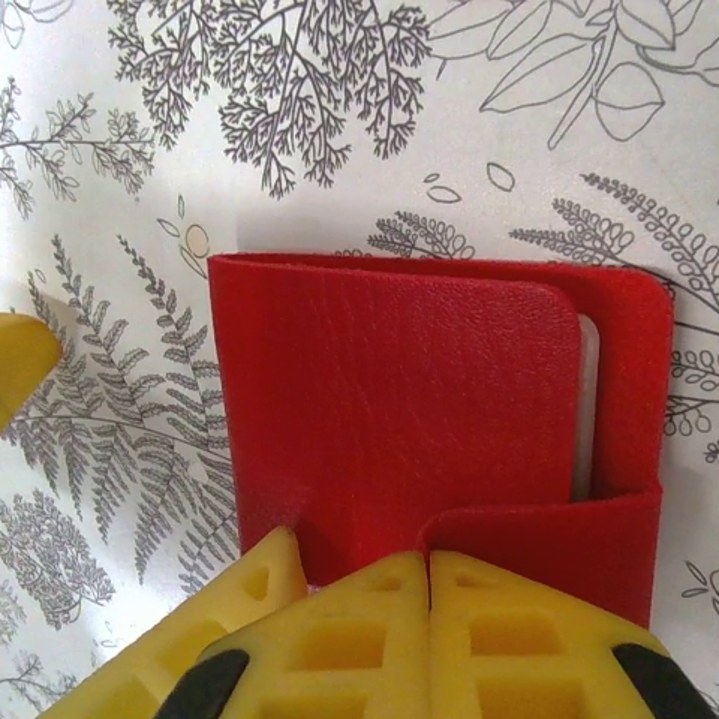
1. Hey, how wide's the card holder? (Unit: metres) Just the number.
0.047
